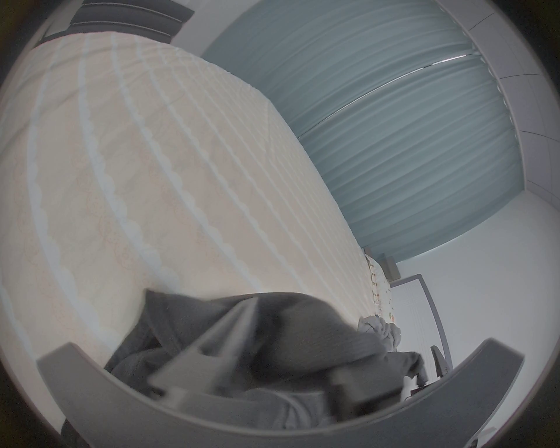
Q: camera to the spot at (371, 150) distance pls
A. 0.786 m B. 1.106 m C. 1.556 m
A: B
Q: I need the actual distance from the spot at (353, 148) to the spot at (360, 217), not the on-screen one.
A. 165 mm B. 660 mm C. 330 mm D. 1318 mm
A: B
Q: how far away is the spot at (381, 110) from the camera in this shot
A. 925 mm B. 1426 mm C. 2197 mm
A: A
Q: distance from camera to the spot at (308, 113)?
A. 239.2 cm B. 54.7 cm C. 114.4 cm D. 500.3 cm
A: C
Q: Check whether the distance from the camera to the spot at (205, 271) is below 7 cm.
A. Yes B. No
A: B
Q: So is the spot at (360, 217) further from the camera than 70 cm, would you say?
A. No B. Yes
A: B
